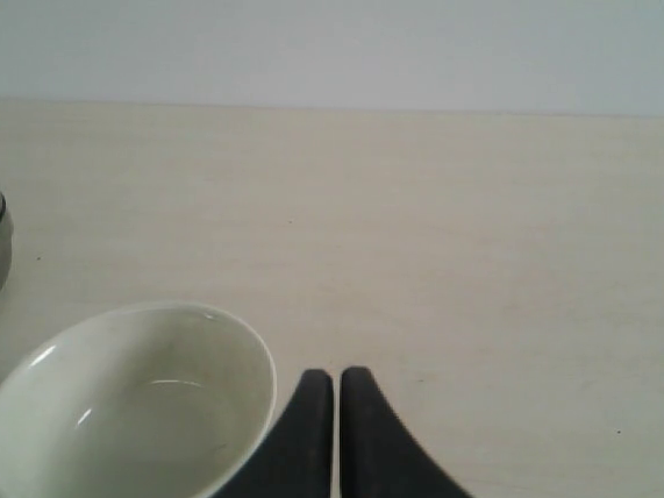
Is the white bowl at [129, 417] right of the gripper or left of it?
left
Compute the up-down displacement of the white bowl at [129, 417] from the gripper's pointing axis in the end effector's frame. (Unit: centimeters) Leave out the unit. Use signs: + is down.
11.6
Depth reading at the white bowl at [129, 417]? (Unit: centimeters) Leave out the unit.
30.9
